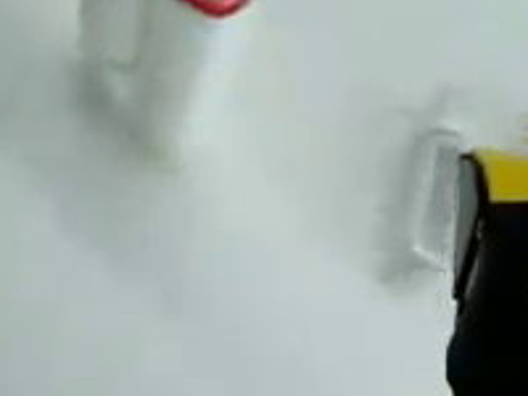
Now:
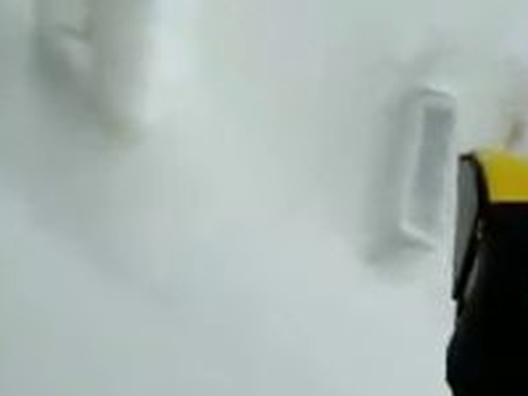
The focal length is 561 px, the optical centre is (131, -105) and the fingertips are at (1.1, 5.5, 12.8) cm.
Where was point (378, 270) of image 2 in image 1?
[389, 289]
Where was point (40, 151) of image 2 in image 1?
[78, 175]
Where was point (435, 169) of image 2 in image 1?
[444, 196]
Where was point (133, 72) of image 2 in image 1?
[180, 109]
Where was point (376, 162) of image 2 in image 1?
[390, 192]
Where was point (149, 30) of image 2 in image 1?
[201, 72]
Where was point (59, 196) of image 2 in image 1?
[93, 217]
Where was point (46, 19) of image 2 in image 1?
[95, 54]
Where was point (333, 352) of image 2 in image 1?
[346, 361]
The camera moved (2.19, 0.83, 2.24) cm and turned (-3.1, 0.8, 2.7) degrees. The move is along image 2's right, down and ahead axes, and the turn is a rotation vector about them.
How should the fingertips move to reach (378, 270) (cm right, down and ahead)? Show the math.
Same point in image 1: (389, 289)
Lens distortion: too large to triangulate
Depth ≈ 19.7 cm
Right of the camera ≈ 11.4 cm
Down from the camera ≈ 17.3 cm
Offset = (right, down, depth) − fingertips = (11.4, 17.3, 19.7) − (1.1, 5.5, 12.8) = (10.3, 11.8, 6.9) cm
Is that point where the fingertips would close? no
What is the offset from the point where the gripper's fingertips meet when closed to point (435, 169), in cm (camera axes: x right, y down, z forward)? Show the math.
Same point in image 1: (444, 196)
Lens distortion: too large to triangulate
Depth ≈ 23.6 cm
Right of the camera ≈ 15.9 cm
Down from the camera ≈ 14.3 cm
Offset = (right, down, depth) − fingertips = (15.9, 14.3, 23.6) − (1.1, 5.5, 12.8) = (14.8, 8.8, 10.8) cm
Is that point where the fingertips would close? no
